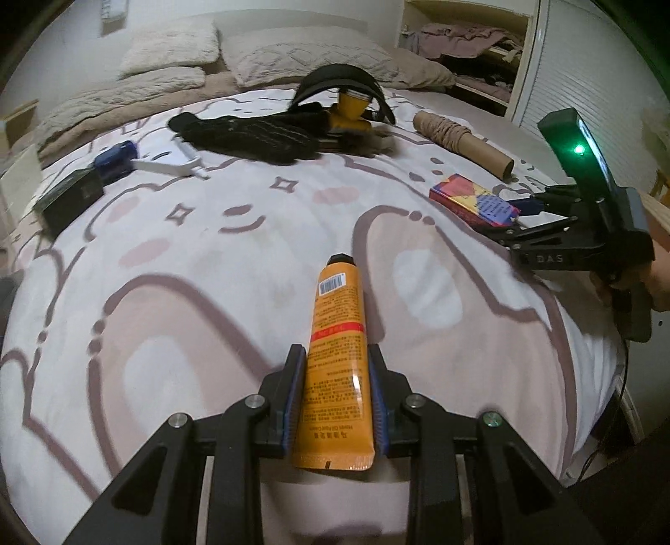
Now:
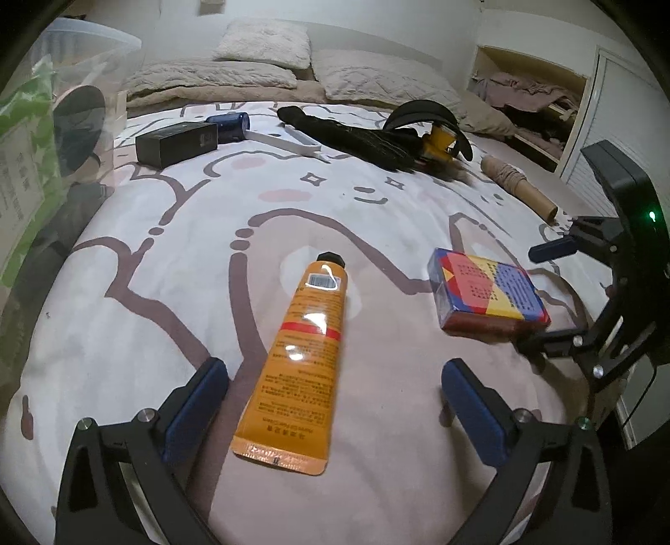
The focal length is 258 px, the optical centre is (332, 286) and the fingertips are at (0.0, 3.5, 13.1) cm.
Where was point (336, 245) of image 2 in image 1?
[178, 325]
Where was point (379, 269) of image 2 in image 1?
[232, 354]
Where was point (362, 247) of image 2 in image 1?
[214, 320]
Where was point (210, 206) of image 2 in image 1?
[79, 292]
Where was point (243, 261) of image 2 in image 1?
[96, 369]
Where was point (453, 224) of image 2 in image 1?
[363, 231]
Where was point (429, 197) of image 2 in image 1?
[330, 192]
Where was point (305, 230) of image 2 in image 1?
[150, 308]
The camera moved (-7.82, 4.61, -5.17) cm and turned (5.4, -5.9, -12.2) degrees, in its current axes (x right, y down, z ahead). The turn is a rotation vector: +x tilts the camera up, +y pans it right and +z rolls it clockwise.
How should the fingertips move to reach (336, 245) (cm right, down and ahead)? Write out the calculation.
Same point in image 1: (178, 325)
Lens distortion: too large to triangulate
Depth by eye ≈ 18.2 cm
Right of the camera = (x − centre x) × depth / focal length = (336 − 332) × 18.2 / 258 = 0.3 cm
Down from the camera = (y − centre y) × depth / focal length = (245 − 286) × 18.2 / 258 = -2.9 cm
Offset = (right, down, depth) − fingertips = (0.3, -2.9, 18.2) − (0.0, 3.5, 13.1) = (0.3, -6.4, 5.1) cm
Would the fingertips close on that exact spot? no
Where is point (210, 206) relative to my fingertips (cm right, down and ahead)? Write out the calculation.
Same point in image 1: (79, 292)
Lens distortion: too large to triangulate
Depth by eye ≈ 20.0 cm
Right of the camera ≈ -10.7 cm
Down from the camera ≈ -7.0 cm
Offset = (right, down, depth) − fingertips = (-10.7, -7.0, 20.0) − (0.0, 3.5, 13.1) = (-10.7, -10.5, 6.9) cm
Would the fingertips close on that exact spot? no
